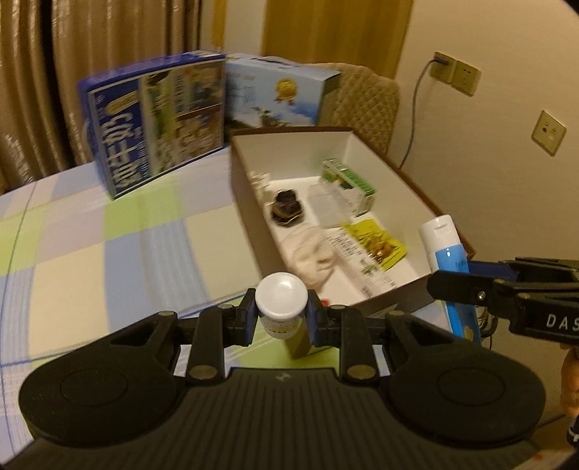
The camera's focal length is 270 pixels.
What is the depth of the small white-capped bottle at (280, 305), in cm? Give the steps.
Real span ≈ 2.4 cm
Opposite edges: (256, 302), (304, 309)
Apparent span = √((304 - 256)² + (309 - 302)²) = 49 px
Distance = focal length · real span / apparent span = 270 · 2.4 / 49 = 13.2 cm
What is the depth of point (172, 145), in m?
0.48
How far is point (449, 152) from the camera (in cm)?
71.1
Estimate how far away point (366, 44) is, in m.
0.66
